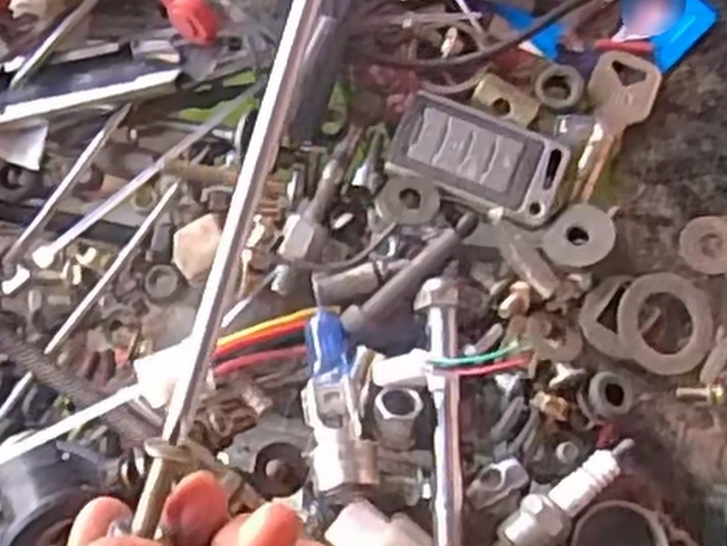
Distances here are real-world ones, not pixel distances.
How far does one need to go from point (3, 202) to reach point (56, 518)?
11.7 centimetres

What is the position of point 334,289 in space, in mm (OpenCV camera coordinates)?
(-10, 5, 311)

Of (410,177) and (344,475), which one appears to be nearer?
(344,475)

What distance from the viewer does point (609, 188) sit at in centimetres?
32.6

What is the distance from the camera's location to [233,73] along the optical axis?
0.328 metres

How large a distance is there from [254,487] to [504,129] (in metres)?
0.145

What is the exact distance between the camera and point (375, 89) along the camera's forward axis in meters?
0.335

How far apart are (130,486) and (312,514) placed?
0.186 ft

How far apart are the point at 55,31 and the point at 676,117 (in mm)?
218

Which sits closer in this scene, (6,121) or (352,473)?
(352,473)

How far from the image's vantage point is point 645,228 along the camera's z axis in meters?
0.323

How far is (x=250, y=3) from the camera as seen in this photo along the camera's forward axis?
32.5 centimetres

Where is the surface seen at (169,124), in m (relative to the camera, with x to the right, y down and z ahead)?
(-0.068, -0.052, 0.326)

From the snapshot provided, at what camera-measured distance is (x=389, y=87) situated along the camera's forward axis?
335mm

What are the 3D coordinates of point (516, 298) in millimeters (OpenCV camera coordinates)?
(51, 8, 311)

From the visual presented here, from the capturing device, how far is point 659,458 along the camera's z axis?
30.6cm

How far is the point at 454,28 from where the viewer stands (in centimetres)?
32.9

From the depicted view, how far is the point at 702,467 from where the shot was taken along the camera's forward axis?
1.007ft

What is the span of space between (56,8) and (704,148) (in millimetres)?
228

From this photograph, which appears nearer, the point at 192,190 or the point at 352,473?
the point at 352,473

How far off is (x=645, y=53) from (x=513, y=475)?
0.155 m
